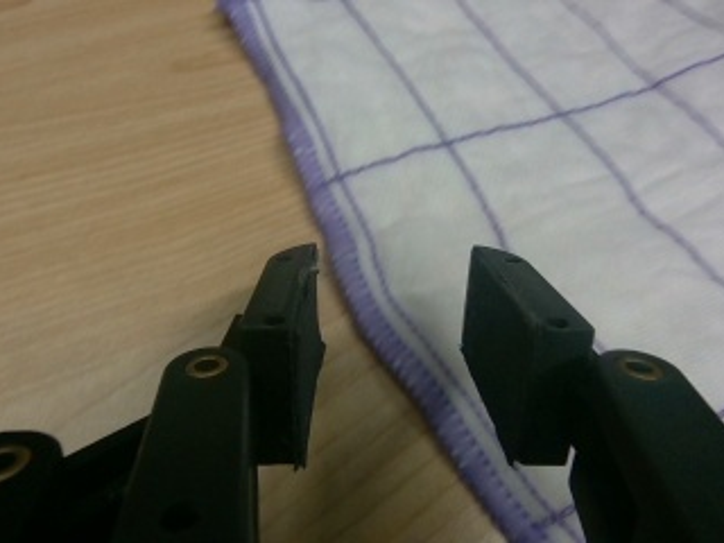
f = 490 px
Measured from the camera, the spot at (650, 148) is 165 millimetres away.
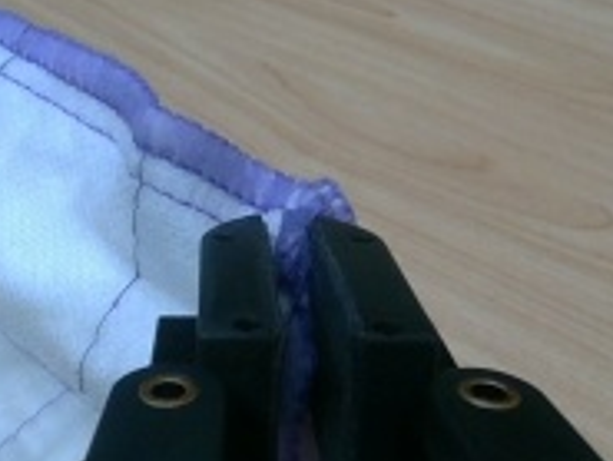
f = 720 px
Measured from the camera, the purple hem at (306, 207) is 100 millimetres away.
